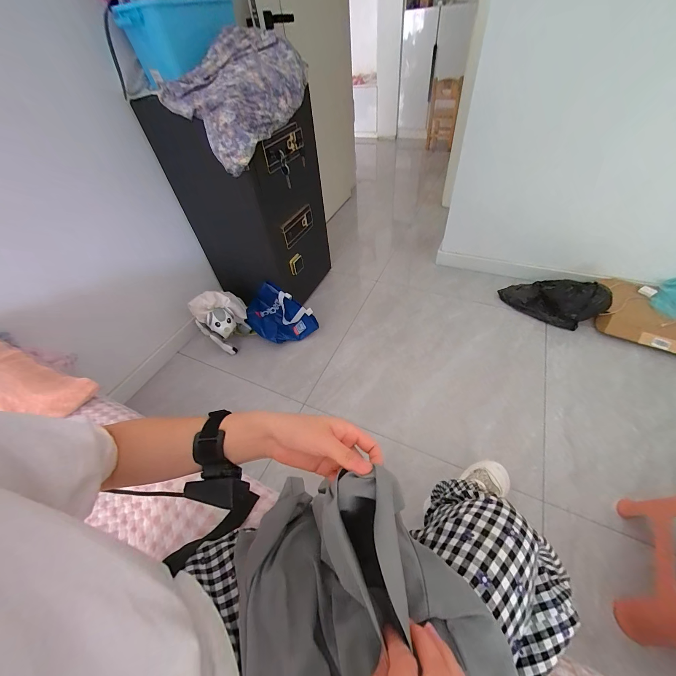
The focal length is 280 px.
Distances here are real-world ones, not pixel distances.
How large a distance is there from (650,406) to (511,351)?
0.466 metres

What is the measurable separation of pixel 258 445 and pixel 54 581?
169mm

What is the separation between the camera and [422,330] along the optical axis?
1317 millimetres

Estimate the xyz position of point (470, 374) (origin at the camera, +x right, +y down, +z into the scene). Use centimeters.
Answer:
(53.4, 14.6, 114.1)

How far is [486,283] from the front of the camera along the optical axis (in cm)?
149.7

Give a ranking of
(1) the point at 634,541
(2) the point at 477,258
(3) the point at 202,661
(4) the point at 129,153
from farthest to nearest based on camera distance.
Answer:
(2) the point at 477,258 > (4) the point at 129,153 > (1) the point at 634,541 > (3) the point at 202,661

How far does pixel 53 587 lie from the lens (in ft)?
0.629

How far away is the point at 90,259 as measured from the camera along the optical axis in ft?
4.403

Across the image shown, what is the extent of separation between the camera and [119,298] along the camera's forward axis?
1.421m

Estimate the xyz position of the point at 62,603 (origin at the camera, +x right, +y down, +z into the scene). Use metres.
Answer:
(-0.186, 0.179, 0.192)

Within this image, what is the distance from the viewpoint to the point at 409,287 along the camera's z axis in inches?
61.11

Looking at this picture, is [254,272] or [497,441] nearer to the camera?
[497,441]

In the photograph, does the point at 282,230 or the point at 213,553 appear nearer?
the point at 213,553

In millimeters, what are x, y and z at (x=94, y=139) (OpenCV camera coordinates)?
(-853, -696, 996)

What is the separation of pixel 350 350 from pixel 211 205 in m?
0.823

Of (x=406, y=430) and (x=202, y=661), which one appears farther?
(x=406, y=430)

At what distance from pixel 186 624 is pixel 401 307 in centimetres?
134.6

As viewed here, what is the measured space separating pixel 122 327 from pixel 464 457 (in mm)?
1661

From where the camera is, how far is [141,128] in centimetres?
92.9

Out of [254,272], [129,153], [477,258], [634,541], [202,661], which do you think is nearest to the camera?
[202,661]

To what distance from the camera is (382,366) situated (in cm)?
120.2

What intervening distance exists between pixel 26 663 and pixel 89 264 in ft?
5.352

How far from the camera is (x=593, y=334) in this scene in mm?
1242
